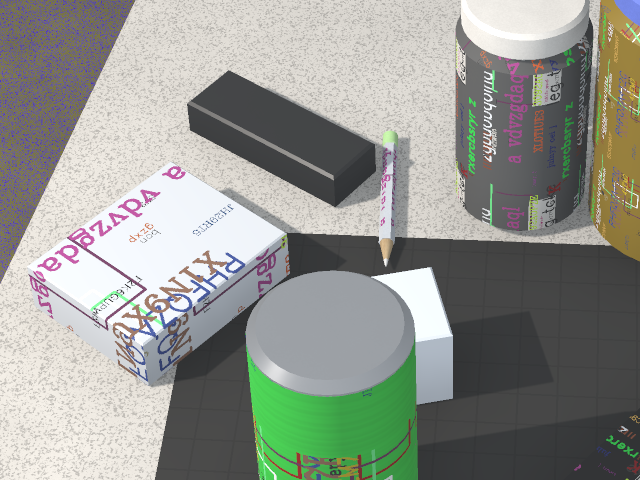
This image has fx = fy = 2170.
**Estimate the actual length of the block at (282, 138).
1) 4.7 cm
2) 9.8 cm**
2

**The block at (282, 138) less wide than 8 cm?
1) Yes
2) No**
1

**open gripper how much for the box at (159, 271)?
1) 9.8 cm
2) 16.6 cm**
1

